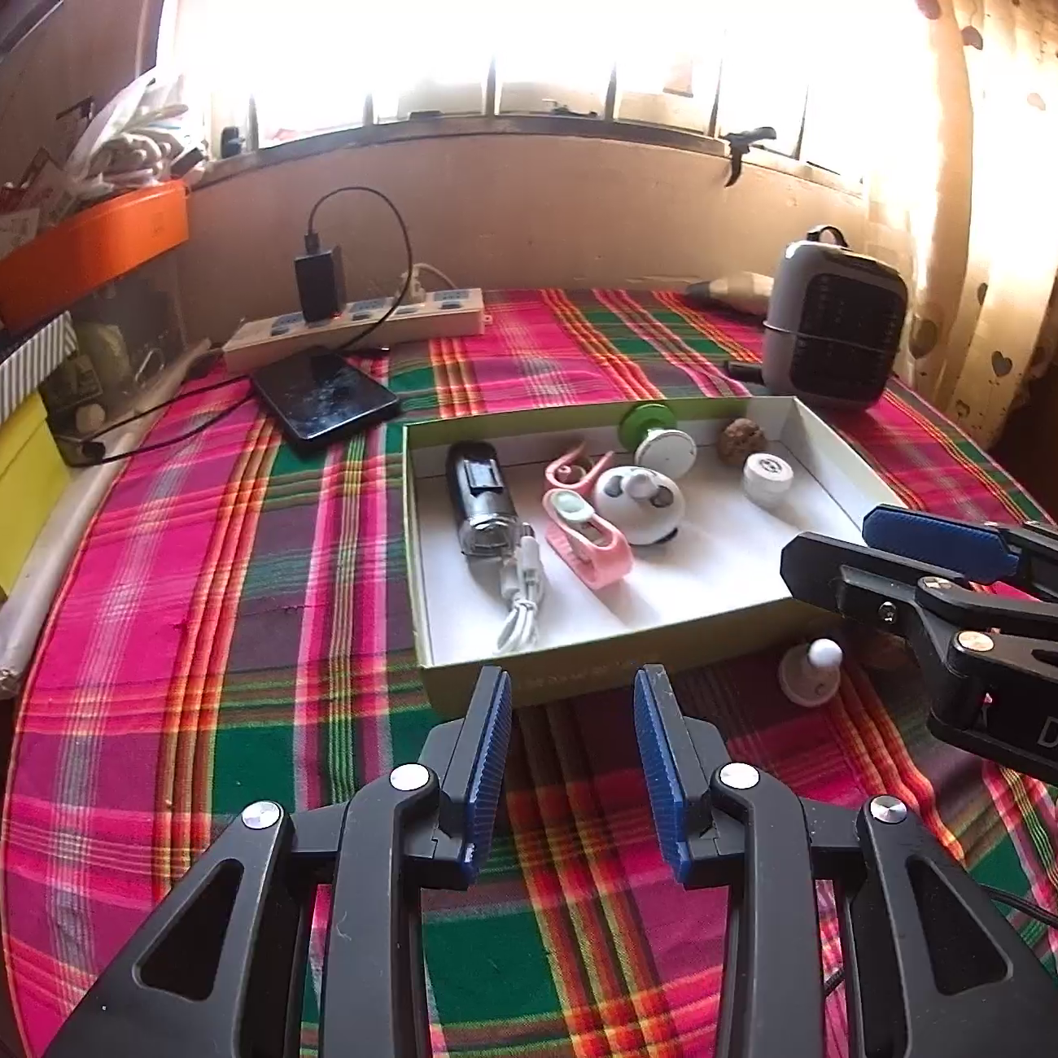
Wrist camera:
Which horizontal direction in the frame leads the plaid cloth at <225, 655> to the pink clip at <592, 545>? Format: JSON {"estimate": "right"}
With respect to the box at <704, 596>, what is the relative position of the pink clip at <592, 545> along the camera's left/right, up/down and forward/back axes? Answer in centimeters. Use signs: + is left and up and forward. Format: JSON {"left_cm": 5.0, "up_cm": 2.2, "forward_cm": -1.3}
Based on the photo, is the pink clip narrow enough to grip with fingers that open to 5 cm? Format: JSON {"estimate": true}
